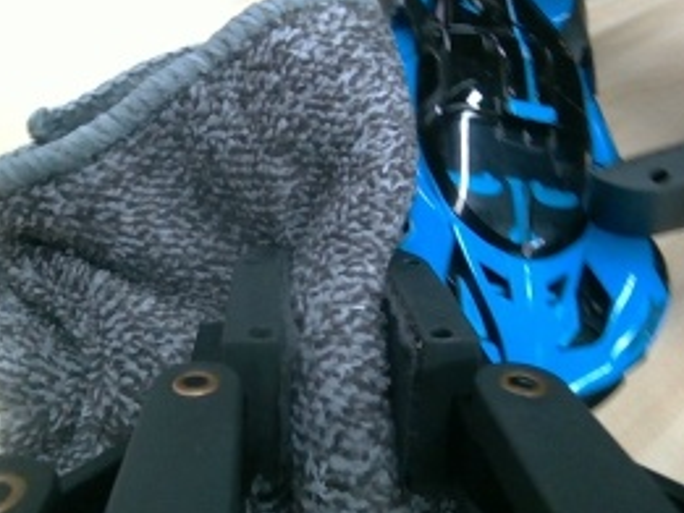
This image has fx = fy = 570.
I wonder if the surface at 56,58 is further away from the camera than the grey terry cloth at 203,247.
Yes
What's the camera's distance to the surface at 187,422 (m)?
From where the picture was taken, the surface at 187,422 is about 0.060 m away.
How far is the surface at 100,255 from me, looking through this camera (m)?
The camera sees the surface at 100,255 at a depth of 0.092 m.
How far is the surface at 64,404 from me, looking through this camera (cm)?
The camera sees the surface at 64,404 at a depth of 8.8 cm.
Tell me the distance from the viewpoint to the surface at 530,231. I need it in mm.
The surface at 530,231 appears at a camera distance of 132 mm.
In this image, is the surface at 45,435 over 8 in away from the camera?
No
